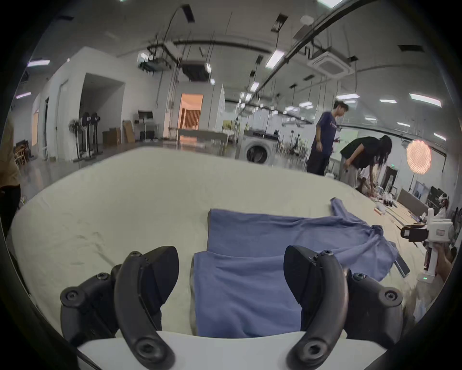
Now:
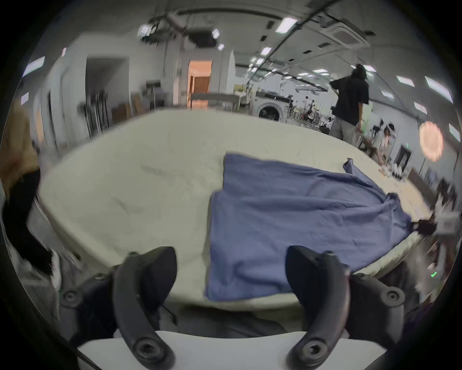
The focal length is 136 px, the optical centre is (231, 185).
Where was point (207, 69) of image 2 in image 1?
[198, 102]
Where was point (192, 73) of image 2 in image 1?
[184, 106]
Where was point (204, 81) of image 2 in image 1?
[195, 114]
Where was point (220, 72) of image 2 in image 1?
[210, 107]
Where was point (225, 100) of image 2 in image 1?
[213, 137]
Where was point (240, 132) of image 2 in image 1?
[227, 190]
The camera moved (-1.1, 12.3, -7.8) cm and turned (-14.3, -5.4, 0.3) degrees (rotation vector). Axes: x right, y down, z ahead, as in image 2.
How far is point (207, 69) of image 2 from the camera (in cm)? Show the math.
Same point in image 1: (198, 102)
Lens distortion: too large to triangulate
Depth ≈ 498.2 cm
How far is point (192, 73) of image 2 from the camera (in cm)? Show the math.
Same point in image 1: (184, 106)
Lens distortion: too large to triangulate
Depth ≈ 505.9 cm
